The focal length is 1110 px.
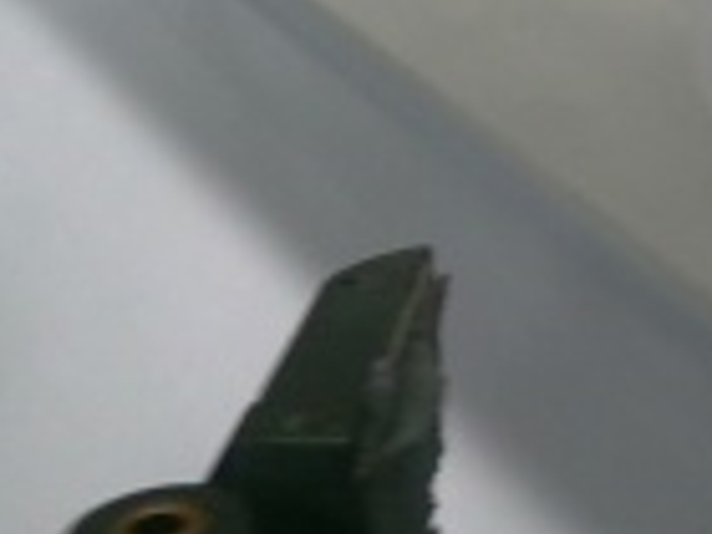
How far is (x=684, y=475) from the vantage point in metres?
0.17

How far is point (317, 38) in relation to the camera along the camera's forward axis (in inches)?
10.20

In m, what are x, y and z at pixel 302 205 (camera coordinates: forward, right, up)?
(0.228, -0.010, 0.012)

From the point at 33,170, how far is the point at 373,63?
77mm

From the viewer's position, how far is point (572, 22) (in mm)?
220

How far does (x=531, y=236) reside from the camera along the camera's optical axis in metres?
0.21

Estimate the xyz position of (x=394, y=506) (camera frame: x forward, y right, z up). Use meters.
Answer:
(0.082, 0.003, -0.018)

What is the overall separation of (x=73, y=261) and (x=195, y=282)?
1.09 inches

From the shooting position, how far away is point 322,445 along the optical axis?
76 mm

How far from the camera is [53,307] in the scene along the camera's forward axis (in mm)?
227

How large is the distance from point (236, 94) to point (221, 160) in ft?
0.07

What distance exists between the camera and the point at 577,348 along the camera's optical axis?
191mm

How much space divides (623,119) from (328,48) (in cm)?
8.2

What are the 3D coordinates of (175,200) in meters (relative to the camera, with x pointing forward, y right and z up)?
(0.237, -0.036, 0.014)

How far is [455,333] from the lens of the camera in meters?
0.20

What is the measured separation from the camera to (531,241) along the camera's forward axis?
209mm
